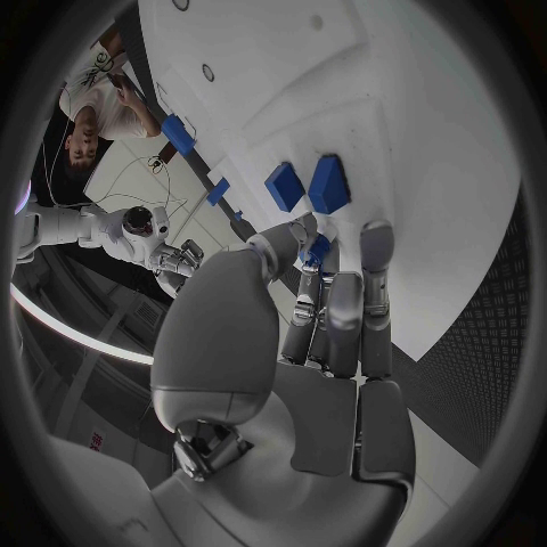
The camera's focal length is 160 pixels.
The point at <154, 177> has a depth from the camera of 98.0 centimeters.
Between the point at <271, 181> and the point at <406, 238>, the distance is 8.1 centimeters.
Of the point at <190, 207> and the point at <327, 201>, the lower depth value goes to the point at <327, 201>.
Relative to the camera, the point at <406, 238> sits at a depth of 6.5 centimeters.
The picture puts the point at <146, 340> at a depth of 205.8 centimeters.
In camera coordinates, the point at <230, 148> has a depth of 14.9 centimeters.
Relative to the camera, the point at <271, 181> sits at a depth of 8.8 centimeters.
